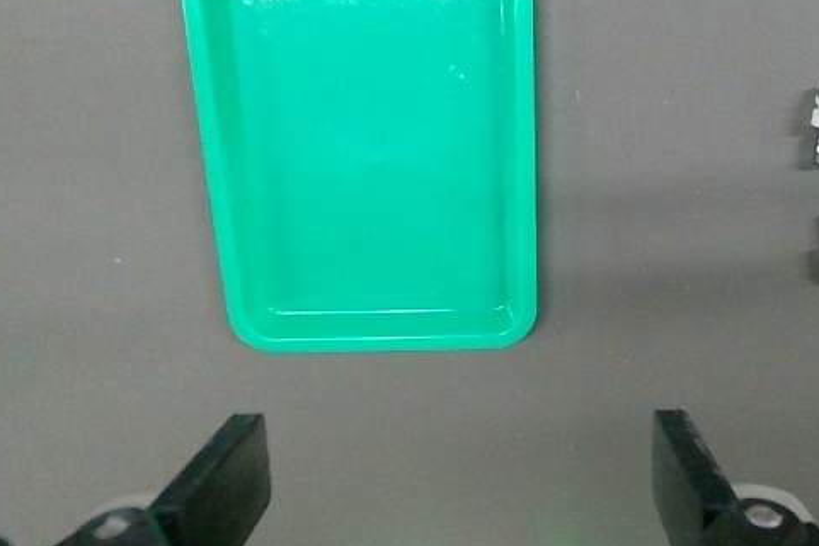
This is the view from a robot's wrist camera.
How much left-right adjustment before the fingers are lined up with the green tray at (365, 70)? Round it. 0.10 metres to the left
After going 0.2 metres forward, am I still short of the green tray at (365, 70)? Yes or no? yes
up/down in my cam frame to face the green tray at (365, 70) up
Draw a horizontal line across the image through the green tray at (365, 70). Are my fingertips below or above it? below
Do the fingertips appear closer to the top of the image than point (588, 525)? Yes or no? yes
